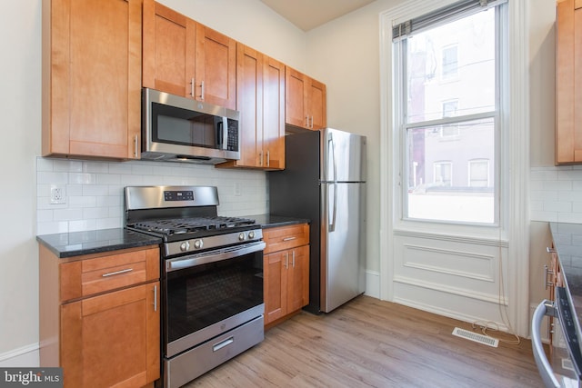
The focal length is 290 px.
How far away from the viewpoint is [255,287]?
87.1 inches

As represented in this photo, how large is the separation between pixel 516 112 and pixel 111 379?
3.30 metres

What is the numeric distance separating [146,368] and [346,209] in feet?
6.65

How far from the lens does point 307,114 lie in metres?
3.26

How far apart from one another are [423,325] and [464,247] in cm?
80

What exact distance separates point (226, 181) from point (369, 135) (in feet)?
5.34

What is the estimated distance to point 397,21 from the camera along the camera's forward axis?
2.99 meters

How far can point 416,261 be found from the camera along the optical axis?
116 inches

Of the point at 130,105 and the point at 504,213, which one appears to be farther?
the point at 504,213

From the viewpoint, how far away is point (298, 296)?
106 inches

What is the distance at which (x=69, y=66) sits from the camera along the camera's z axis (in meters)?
1.65

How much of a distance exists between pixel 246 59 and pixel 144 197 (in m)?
1.46

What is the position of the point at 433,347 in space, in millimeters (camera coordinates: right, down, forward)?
(1078, 1164, 2209)

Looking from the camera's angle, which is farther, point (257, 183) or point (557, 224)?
point (257, 183)

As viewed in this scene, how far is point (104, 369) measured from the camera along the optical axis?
4.88ft

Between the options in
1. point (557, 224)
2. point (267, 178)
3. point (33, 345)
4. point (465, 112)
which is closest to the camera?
point (33, 345)

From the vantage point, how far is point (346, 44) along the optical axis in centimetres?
341

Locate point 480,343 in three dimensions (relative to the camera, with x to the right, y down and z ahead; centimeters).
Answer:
(146, 116, 225)

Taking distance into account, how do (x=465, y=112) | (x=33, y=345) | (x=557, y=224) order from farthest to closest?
1. (x=465, y=112)
2. (x=557, y=224)
3. (x=33, y=345)

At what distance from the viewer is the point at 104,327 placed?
148 cm

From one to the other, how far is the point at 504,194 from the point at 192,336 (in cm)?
266

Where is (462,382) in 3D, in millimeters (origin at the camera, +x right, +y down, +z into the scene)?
(1071, 1176, 1822)

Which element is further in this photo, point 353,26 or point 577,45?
point 353,26
